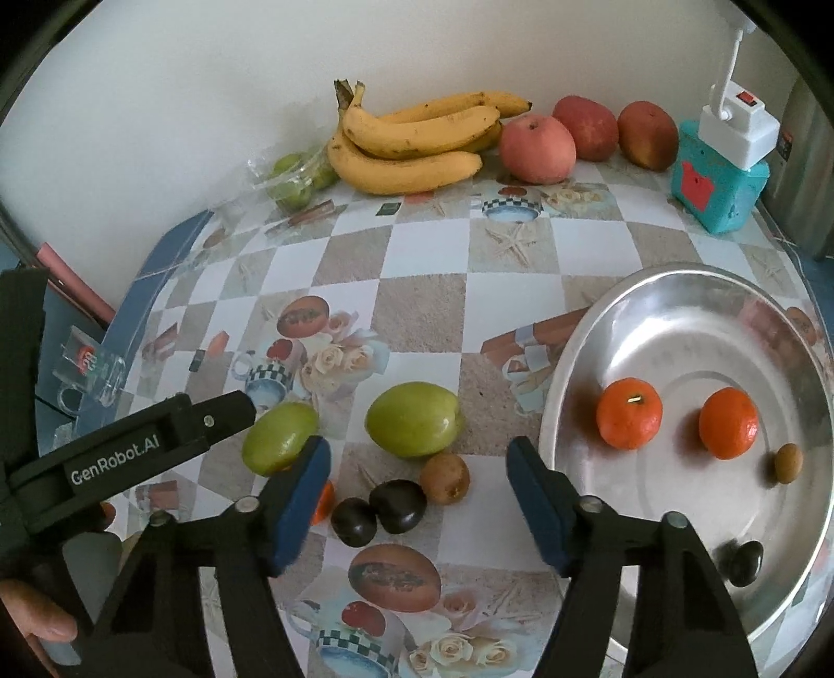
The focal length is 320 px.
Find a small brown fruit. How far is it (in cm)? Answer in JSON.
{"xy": [444, 479], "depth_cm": 14.0}
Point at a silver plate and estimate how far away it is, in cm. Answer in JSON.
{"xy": [684, 328], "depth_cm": 15.0}
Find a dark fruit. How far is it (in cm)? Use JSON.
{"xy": [397, 502], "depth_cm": 14.2}
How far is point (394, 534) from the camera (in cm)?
15.4
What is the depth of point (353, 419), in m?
0.192
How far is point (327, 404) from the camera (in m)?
0.202
